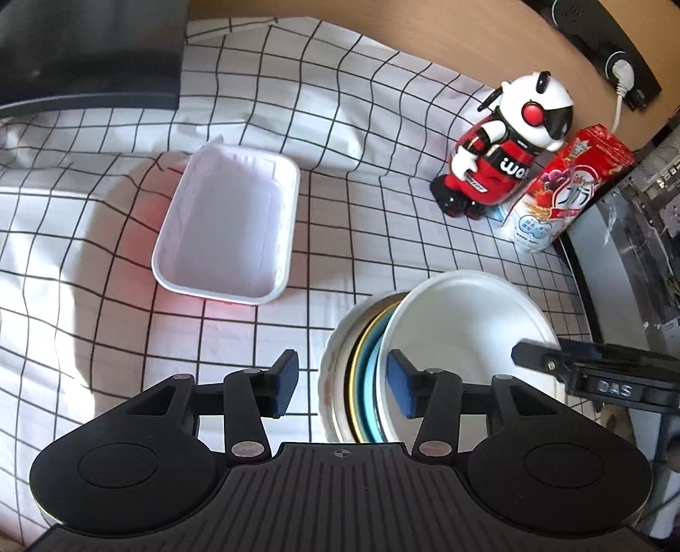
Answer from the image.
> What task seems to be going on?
Picking up or placing dishes
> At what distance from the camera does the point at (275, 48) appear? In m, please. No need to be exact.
Close to 0.29 m.
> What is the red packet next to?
The red packet is next to a red, white and black figurine.
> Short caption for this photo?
Robot gripper over a table with dishes
